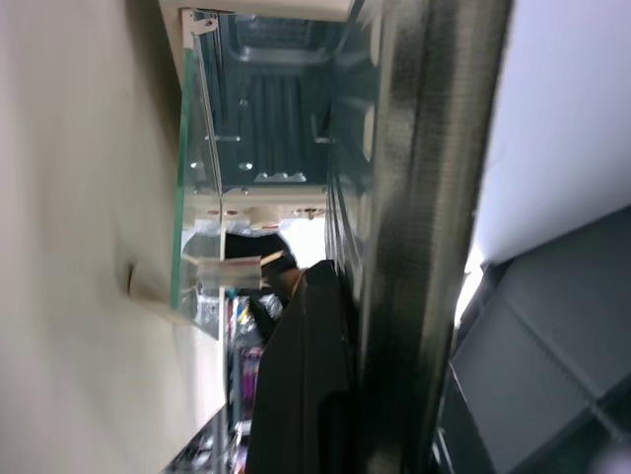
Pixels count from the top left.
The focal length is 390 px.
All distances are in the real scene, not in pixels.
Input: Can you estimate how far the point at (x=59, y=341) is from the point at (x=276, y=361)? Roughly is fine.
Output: 10 centimetres.
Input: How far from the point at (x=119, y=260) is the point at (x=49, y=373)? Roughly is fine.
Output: 6 centimetres.
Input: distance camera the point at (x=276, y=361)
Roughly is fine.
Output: 6 centimetres.
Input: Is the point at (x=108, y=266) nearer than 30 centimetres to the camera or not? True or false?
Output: True.
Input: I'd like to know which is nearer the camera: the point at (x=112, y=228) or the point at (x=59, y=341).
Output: The point at (x=59, y=341).
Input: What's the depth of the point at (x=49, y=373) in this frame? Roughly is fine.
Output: 12 centimetres.
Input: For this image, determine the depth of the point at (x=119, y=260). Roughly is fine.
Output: 17 centimetres.
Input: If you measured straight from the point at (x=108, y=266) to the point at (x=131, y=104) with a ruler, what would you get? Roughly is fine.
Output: 9 centimetres.
